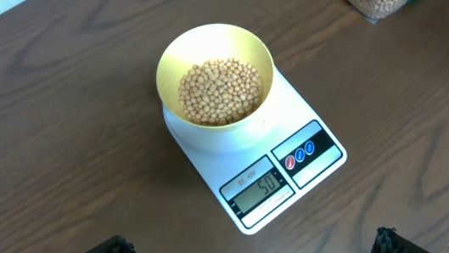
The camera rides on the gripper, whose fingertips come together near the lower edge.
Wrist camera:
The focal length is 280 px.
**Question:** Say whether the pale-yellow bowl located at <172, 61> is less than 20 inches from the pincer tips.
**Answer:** yes

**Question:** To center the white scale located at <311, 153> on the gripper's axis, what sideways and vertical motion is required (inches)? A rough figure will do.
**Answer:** 3 inches right and 3 inches down

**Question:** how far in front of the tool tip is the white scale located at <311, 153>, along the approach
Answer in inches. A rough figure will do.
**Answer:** around 9 inches

